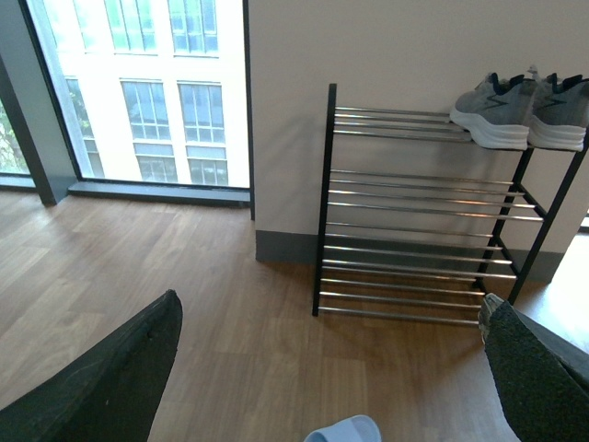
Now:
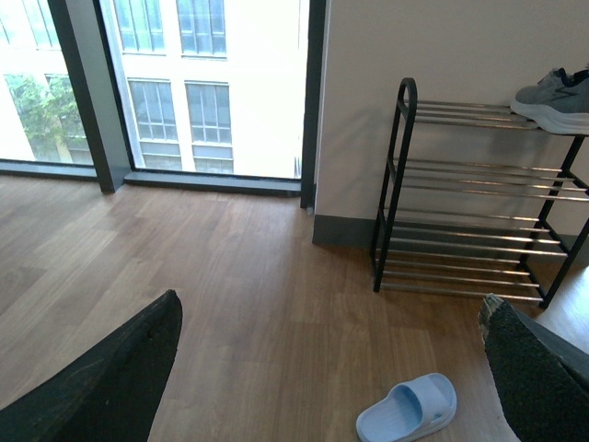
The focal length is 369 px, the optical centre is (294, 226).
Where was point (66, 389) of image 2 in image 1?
on the gripper
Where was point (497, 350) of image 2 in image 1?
on the gripper
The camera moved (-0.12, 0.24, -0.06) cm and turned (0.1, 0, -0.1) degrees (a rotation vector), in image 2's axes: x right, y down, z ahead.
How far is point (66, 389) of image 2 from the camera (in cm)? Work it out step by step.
Same point in image 1: it moves with the camera, so can't triangulate
Depth ~ 6.4 cm
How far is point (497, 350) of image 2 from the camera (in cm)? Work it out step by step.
Same point in image 1: it moves with the camera, so can't triangulate
Depth ~ 9.1 cm
